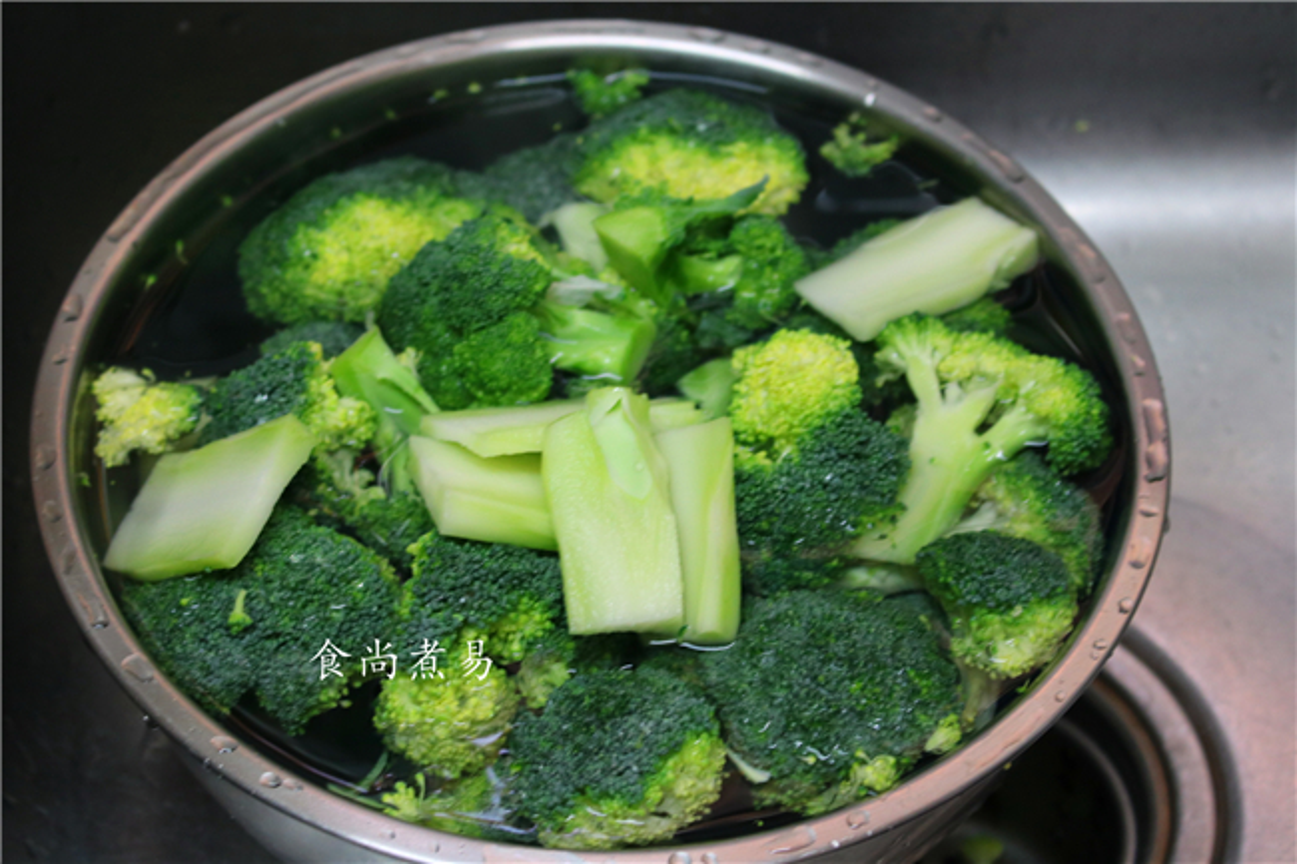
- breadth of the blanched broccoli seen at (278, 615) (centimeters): 5.3
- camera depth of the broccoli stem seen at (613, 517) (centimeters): 29.5
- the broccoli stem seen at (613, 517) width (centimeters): 2.5
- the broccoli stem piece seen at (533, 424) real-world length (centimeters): 6.1
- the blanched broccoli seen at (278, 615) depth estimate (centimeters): 29.5
